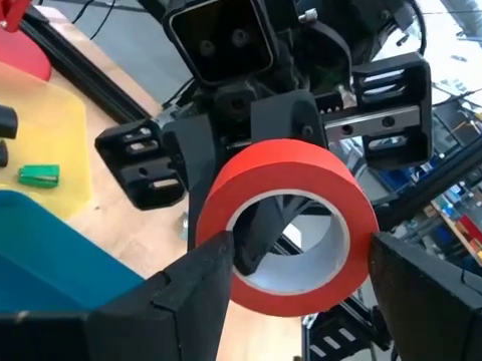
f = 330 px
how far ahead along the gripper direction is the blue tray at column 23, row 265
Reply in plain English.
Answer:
Looking down the gripper's axis, the fingertips are behind the blue tray at column 23, row 265 by 158 millimeters.
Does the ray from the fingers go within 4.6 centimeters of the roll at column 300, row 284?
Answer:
yes
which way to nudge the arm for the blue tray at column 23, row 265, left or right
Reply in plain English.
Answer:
Relative to the end effector, the blue tray at column 23, row 265 falls on the left.
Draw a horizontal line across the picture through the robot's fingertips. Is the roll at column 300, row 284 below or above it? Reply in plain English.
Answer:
The roll at column 300, row 284 appears below the robot's fingertips in the picture.
